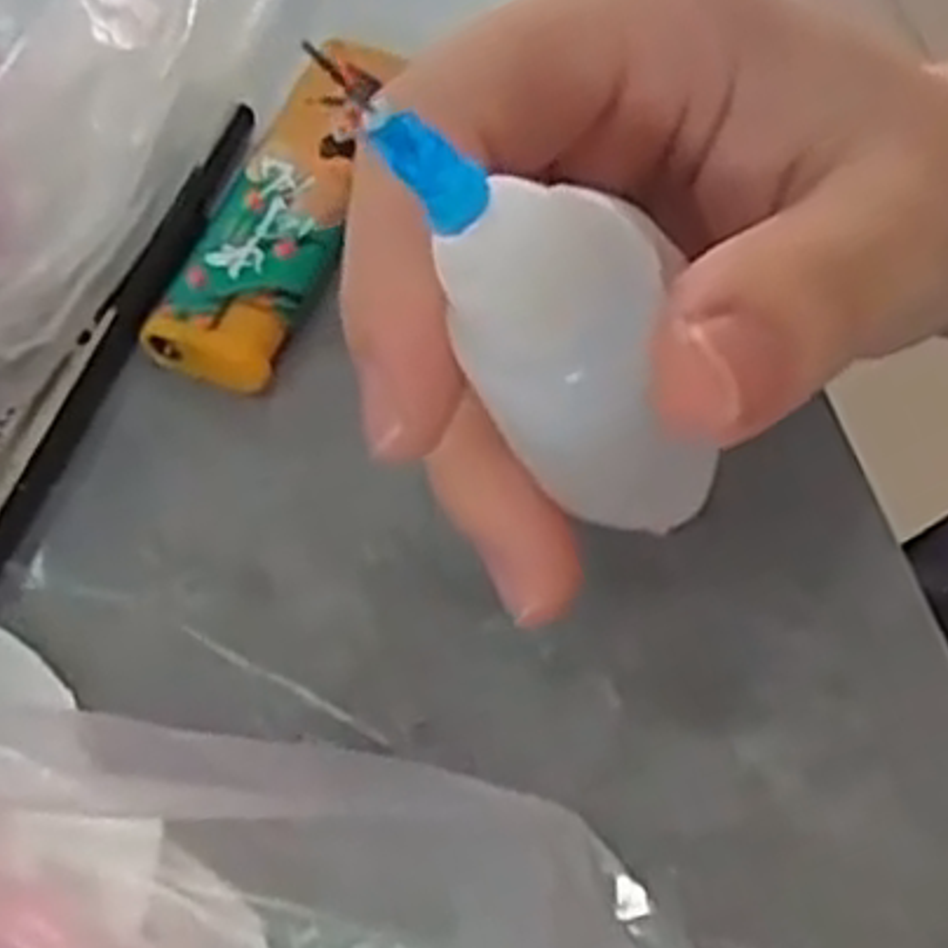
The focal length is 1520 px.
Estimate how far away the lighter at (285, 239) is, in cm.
28.0
